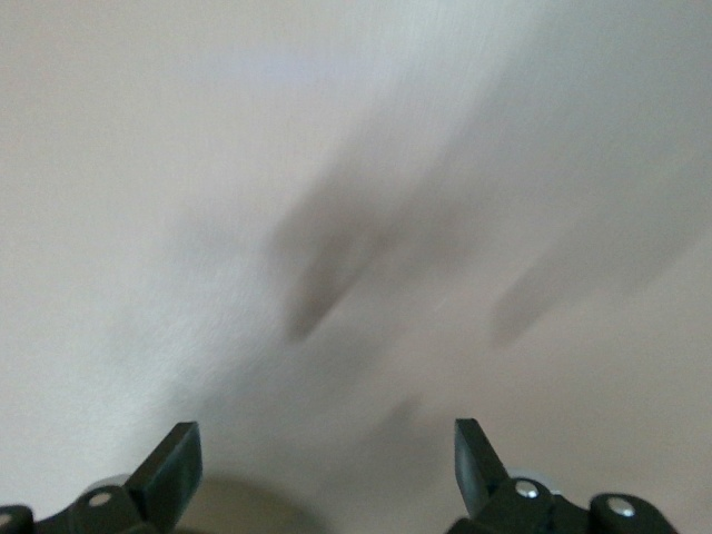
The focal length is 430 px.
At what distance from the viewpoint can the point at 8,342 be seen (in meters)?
0.208

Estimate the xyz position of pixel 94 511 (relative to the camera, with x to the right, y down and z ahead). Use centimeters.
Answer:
(-6.1, 5.6, 9.8)

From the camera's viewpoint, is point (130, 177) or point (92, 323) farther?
point (92, 323)

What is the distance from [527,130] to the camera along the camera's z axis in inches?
6.54

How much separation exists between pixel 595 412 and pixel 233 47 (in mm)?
224

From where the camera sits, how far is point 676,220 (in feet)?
0.567

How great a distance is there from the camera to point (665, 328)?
187 millimetres

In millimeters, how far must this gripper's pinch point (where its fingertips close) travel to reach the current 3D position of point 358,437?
56

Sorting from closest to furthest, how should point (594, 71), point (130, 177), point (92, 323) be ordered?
point (594, 71) → point (130, 177) → point (92, 323)

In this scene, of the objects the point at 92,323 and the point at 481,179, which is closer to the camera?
the point at 481,179

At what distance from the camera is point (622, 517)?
92 millimetres

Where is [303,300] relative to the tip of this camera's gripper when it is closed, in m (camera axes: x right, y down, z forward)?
(-0.014, -0.045, 0.029)

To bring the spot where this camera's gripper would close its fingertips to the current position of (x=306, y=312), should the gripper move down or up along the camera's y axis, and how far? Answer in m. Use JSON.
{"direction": "up", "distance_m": 0.040}

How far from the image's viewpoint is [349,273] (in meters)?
0.188

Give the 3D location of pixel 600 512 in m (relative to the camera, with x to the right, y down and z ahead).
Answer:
(0.054, 0.054, 0.095)

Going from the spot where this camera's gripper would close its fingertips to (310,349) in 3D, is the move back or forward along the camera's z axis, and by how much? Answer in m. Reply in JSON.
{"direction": "forward", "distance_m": 0.036}

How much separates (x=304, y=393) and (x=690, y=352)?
0.578 feet

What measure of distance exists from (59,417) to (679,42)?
320 millimetres

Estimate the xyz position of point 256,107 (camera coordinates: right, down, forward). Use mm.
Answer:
(-40, -64, 169)

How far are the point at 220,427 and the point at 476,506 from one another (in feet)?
0.463

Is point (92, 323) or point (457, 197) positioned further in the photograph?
point (92, 323)

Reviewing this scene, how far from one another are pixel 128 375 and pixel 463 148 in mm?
188

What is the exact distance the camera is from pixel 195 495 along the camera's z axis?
23.0cm

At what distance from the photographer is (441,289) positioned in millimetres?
188

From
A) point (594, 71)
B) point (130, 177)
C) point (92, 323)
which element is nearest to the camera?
point (594, 71)

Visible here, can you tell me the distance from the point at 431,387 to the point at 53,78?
206 millimetres

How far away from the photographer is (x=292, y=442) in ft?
0.709
